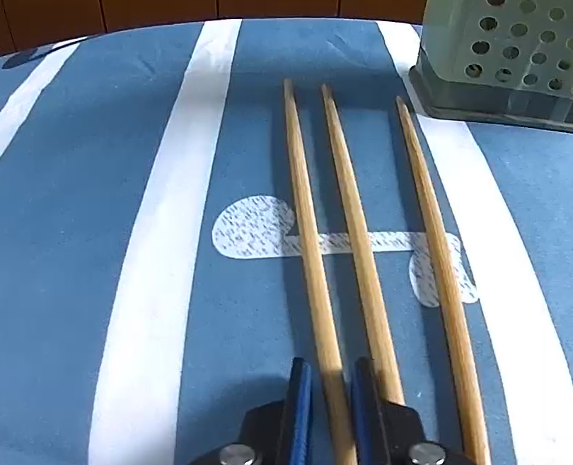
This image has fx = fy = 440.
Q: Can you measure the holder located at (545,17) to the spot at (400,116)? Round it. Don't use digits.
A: ten centimetres
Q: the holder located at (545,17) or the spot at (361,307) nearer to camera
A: the spot at (361,307)
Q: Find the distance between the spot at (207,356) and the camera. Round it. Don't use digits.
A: thirteen centimetres
